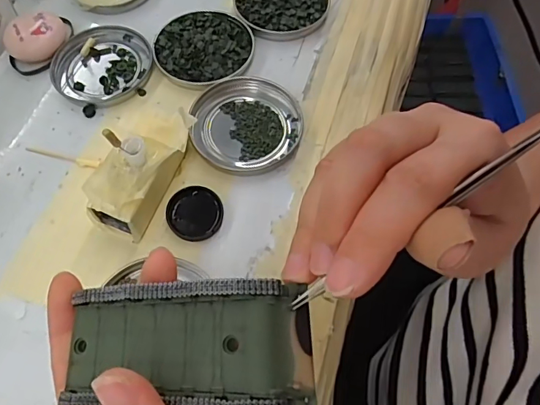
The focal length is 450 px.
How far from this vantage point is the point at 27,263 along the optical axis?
0.27 m

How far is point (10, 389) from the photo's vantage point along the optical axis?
0.24m

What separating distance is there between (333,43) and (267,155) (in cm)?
11.5

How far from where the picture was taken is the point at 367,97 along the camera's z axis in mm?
337

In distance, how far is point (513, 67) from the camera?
1028mm

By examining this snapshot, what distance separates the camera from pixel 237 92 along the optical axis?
330mm

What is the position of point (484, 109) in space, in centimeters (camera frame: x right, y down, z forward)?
(48.1, -21.4, 107.7)

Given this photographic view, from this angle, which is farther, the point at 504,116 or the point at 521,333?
the point at 504,116

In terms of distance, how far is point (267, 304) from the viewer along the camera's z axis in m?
0.17

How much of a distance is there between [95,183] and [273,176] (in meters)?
0.12

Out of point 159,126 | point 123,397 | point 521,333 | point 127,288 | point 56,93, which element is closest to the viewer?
point 123,397

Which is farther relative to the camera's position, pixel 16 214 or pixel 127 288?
pixel 16 214

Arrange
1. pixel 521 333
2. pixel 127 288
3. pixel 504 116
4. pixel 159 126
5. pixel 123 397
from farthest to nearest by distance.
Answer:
pixel 504 116, pixel 159 126, pixel 521 333, pixel 127 288, pixel 123 397

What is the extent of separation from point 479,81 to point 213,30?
36.21 inches

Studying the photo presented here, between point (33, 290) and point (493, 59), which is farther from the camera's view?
point (493, 59)

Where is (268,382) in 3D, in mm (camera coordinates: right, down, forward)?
(-1, 59, 158)

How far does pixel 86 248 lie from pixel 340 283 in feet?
0.61

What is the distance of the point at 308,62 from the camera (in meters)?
0.35

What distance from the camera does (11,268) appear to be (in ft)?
0.89

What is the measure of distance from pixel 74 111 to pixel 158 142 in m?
0.10

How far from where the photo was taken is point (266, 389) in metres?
0.16

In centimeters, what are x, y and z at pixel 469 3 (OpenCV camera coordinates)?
(63.7, -64.3, 148.3)

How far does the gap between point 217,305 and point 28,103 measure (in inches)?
9.97
